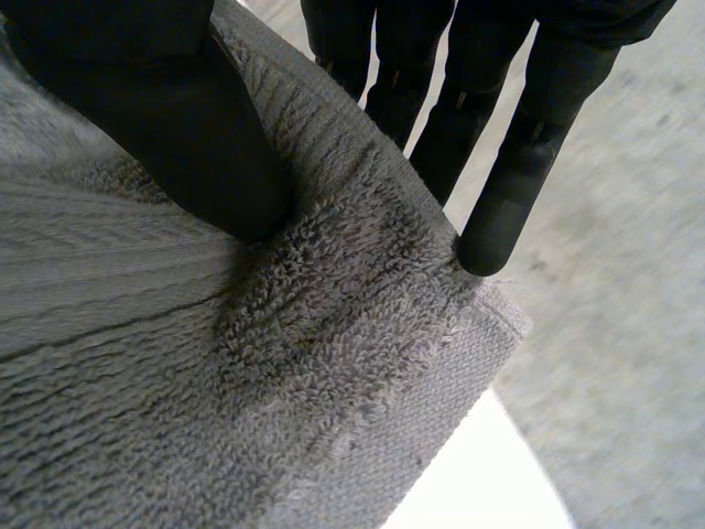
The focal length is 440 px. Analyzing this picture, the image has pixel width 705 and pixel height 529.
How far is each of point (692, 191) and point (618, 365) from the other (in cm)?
16.0

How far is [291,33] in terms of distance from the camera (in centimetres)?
47.4

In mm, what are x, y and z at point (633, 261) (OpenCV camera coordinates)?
(248, 1, 375)

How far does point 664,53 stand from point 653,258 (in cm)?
17.1

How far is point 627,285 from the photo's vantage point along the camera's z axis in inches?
14.86

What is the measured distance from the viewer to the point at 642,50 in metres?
0.362

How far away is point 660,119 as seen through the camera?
14.23 inches

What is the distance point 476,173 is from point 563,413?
0.789 feet

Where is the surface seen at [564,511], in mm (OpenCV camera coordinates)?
(205, 238, 407)

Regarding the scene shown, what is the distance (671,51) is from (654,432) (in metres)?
0.324

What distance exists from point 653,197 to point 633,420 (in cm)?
19.6

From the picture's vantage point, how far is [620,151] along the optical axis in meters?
0.374

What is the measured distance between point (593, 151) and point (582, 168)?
0.054 ft

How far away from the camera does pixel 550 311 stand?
0.401m

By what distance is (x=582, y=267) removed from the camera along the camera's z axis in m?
0.390

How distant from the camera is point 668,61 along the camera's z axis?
35.6cm

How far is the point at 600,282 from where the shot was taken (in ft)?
1.263

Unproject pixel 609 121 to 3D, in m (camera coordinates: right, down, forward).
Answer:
(0.228, -0.121, 0.375)
